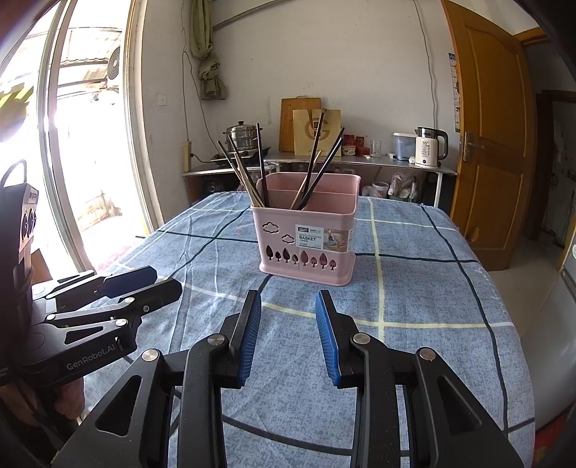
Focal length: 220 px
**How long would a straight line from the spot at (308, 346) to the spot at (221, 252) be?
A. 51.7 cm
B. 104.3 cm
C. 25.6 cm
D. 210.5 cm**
C.

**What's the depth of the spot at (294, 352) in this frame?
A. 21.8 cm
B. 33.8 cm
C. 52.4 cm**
A.

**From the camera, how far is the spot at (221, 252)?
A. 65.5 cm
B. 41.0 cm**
B.

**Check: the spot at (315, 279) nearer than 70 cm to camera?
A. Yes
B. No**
A.

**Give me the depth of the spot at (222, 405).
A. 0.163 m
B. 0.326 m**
A.

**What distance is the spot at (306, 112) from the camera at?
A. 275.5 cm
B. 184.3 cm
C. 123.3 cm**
C.

